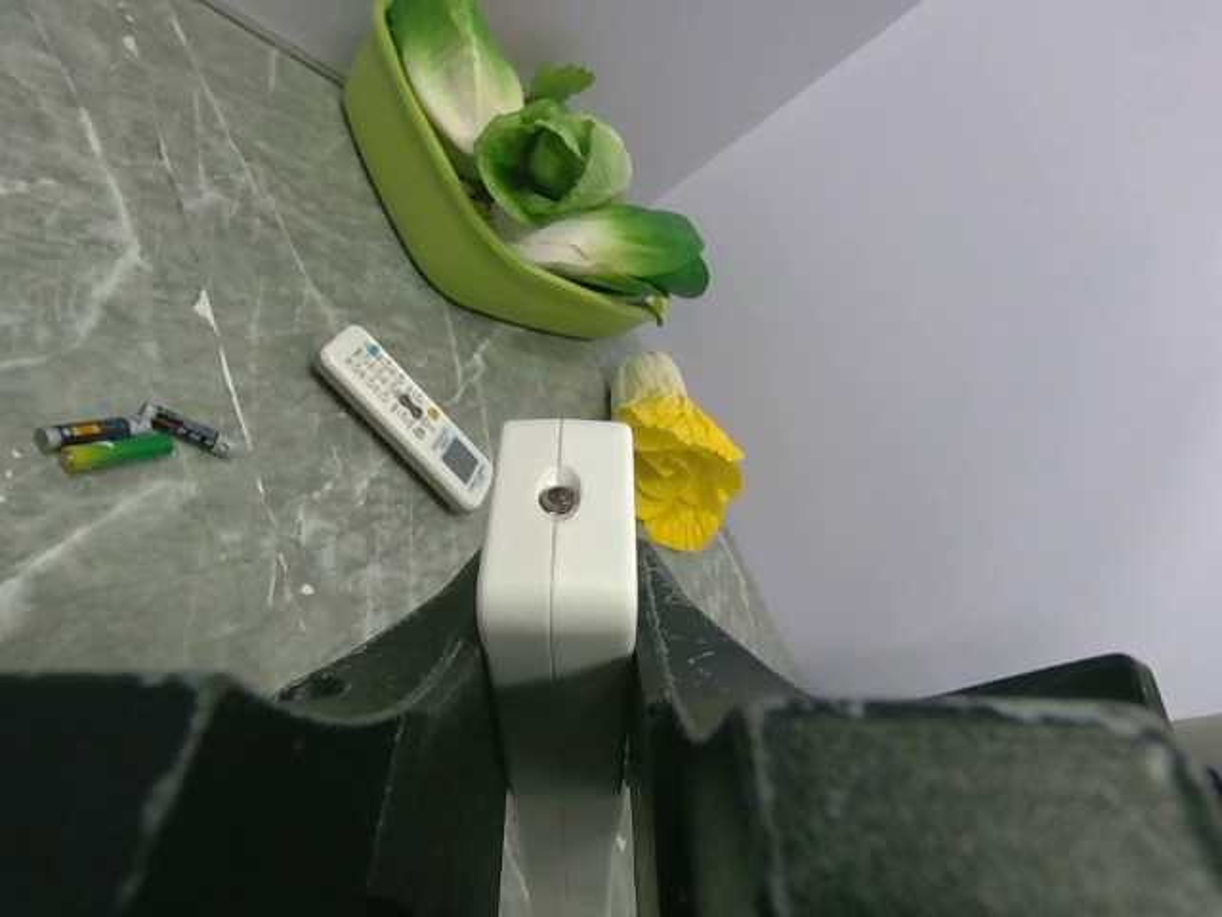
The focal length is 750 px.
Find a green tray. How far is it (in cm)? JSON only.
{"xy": [451, 243], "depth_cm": 55.8}
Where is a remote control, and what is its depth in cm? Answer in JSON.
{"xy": [354, 362], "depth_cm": 43.5}
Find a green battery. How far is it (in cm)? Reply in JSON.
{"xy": [96, 457], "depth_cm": 29.8}
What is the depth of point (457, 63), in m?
0.550
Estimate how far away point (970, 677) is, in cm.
77.3
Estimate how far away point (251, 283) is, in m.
0.431
